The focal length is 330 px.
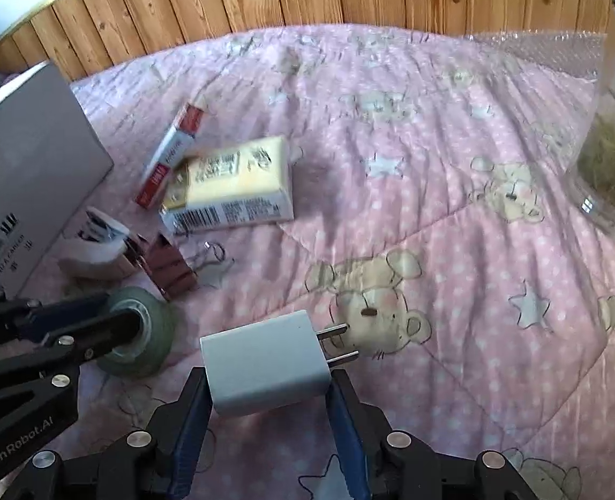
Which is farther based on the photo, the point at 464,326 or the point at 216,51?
the point at 216,51

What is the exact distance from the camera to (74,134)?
206mm

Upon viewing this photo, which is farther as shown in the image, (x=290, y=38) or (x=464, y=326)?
(x=290, y=38)

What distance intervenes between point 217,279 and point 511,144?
0.238 m

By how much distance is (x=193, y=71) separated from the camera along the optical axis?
37.0cm

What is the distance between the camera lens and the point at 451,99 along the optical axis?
0.857ft

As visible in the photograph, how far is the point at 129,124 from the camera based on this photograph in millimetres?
305

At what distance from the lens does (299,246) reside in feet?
0.574

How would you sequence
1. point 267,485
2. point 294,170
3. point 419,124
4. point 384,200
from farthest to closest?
point 419,124 > point 294,170 > point 384,200 > point 267,485

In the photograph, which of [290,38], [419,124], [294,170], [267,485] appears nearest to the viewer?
[267,485]

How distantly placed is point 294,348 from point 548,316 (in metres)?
0.132

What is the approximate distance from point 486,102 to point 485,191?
0.136 metres

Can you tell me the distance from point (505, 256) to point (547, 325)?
0.044m

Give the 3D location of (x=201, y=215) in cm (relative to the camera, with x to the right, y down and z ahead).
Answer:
(-5.9, -2.0, 17.9)

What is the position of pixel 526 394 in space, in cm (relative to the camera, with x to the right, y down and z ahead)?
(10.1, 6.0, 11.4)

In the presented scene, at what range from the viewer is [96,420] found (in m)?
0.124

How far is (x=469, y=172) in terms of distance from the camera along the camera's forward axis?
0.200 m

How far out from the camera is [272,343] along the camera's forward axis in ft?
0.368

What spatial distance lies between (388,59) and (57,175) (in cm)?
34.9

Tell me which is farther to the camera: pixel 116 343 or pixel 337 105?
pixel 337 105

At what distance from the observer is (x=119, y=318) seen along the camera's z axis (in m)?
0.137

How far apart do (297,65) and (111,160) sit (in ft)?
0.721

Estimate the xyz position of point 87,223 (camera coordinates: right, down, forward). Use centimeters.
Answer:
(-14.5, -2.2, 18.4)
